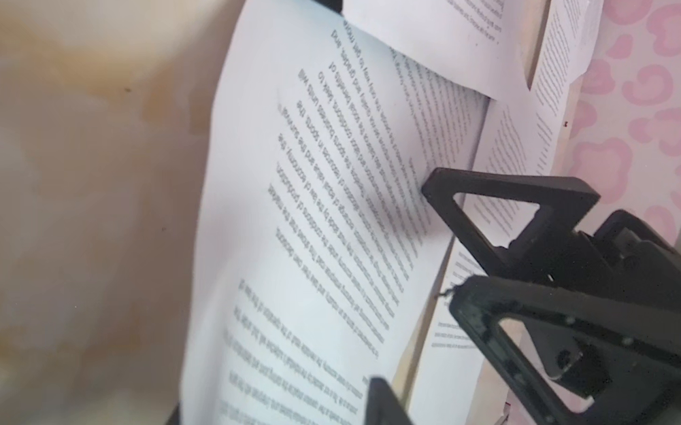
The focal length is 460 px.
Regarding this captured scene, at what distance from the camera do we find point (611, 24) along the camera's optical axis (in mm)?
725

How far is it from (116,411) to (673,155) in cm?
78.2

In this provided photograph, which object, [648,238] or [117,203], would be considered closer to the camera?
[117,203]

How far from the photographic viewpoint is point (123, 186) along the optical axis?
8.9 cm

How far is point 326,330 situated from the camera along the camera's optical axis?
0.183 metres

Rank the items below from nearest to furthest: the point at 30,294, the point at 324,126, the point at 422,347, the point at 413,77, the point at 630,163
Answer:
the point at 30,294, the point at 324,126, the point at 413,77, the point at 422,347, the point at 630,163

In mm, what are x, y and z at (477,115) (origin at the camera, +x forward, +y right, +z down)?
(285, 82, -57)

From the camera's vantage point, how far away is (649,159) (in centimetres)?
70.0

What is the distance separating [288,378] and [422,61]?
0.125 metres

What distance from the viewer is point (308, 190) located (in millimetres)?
147

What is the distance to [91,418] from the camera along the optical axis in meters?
0.099

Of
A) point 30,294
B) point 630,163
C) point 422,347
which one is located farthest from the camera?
point 630,163

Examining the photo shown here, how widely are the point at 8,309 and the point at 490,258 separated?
0.214m

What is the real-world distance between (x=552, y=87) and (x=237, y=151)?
45.3 cm

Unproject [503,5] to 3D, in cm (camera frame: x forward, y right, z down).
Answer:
(26.4, 9.3, -11.2)

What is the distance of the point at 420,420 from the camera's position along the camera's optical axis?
32.8cm

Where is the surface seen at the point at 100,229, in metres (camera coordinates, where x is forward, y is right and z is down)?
(0.088, -0.048, 0.003)

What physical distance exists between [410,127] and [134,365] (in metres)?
0.143

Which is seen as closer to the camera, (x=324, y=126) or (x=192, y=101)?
(x=192, y=101)

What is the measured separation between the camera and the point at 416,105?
20.1 centimetres

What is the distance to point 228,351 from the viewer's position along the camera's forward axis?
0.440ft

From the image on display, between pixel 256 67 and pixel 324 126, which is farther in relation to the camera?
pixel 324 126

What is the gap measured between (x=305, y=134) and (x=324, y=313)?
7.0 cm
